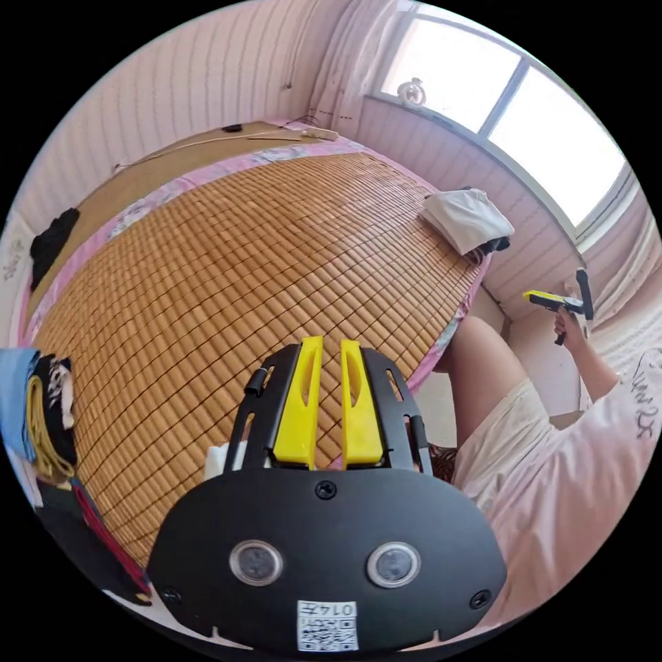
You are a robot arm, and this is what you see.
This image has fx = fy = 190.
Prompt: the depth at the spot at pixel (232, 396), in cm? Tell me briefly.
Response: The spot at pixel (232, 396) lies at roughly 26.7 cm from the camera.

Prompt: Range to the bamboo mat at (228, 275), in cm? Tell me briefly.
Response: From the lens, the bamboo mat at (228, 275) is about 33.9 cm away.

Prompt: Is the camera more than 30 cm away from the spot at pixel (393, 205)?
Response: yes

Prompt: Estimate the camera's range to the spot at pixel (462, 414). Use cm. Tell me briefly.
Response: Looking through the camera, the spot at pixel (462, 414) is about 33.4 cm away.

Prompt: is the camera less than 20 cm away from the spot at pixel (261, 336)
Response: no

